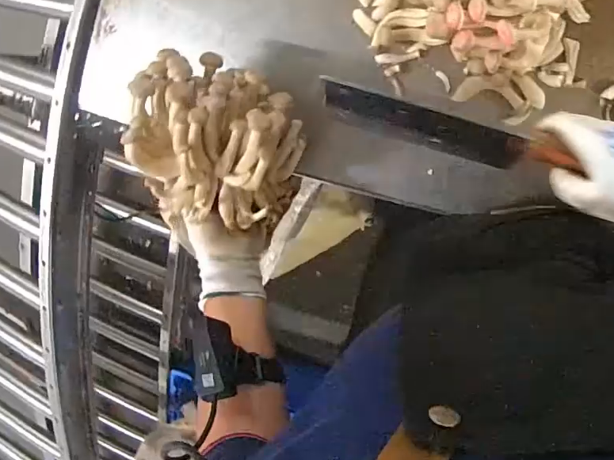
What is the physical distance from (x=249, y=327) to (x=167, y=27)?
0.387 meters

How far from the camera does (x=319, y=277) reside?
1.504 meters

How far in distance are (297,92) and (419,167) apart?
0.169 m

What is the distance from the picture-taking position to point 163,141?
44.8 cm

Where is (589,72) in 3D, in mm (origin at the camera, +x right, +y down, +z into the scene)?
(318, -178, 466)

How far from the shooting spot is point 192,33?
57.0 centimetres

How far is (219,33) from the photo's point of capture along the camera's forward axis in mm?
565

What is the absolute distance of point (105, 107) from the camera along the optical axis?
62.0 centimetres

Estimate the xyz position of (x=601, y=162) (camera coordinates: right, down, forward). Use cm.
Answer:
(22.3, -4.9, 32.0)

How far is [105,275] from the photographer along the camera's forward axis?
1.697 meters

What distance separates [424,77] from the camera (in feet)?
1.670

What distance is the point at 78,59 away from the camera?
61.4cm

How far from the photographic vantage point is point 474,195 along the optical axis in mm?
533

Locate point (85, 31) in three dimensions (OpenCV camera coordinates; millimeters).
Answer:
(-332, -256, 600)
